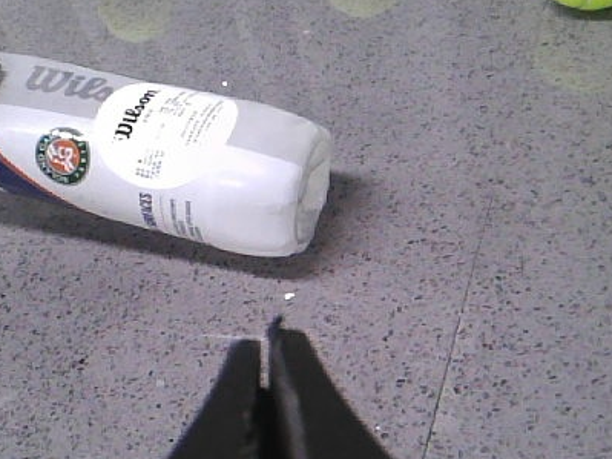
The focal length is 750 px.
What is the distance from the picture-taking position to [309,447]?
8.3 centimetres

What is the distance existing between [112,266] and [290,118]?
0.127m

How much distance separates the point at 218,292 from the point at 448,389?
0.121 metres

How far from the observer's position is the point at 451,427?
0.993 ft

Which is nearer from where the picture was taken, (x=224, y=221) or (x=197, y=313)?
(x=224, y=221)

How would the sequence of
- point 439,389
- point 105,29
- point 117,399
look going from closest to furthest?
point 439,389 → point 117,399 → point 105,29

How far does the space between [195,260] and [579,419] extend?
0.194 meters

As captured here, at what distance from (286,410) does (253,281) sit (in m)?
0.283

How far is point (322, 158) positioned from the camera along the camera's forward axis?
360mm

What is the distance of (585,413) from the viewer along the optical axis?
0.298 meters

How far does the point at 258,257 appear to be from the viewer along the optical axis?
386mm

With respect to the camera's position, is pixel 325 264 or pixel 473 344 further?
pixel 325 264

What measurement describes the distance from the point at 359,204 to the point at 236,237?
83 millimetres

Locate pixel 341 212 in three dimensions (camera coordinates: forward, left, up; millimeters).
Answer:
(398, -18, 9)

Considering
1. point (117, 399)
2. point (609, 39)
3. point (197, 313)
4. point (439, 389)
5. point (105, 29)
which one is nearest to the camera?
point (439, 389)

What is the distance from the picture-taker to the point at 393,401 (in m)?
0.314

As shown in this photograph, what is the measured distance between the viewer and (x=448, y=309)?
0.342m

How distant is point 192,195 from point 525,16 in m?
0.278

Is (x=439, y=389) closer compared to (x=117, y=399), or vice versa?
(x=439, y=389)

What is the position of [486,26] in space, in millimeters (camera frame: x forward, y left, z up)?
(495, -117, 132)

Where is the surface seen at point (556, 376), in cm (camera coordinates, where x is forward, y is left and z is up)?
(31.1, -9.8, -5.7)

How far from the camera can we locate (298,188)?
1.102 ft

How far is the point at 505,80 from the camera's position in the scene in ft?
1.482
